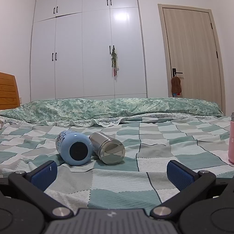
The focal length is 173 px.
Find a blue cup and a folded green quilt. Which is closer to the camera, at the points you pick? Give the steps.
Blue cup: at (74, 148), depth ≈ 39.9 cm
Folded green quilt: at (113, 109), depth ≈ 120.3 cm
Comparison: 39.9 < 120.3
Answer: blue cup
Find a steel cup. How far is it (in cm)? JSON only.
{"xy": [107, 148], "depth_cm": 40.4}
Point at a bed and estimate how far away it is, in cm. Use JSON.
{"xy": [159, 187], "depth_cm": 26.3}
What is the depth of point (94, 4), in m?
2.25
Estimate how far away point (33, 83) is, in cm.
243.5
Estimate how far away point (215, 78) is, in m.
2.22
